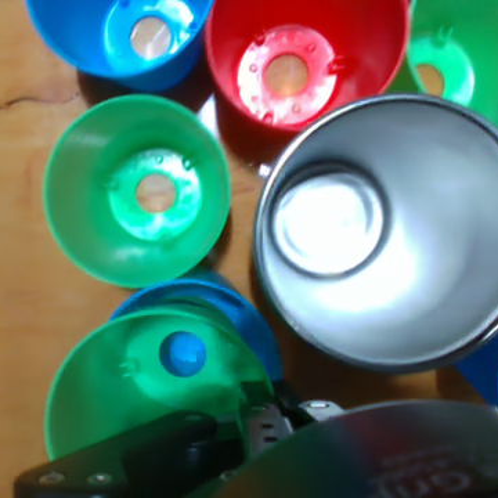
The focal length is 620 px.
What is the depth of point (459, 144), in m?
0.23
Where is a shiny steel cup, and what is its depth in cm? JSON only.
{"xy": [396, 227], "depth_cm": 32.5}
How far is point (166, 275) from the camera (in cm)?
27.8
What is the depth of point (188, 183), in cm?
33.8
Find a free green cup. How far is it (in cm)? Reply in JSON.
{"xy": [140, 187], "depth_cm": 34.3}
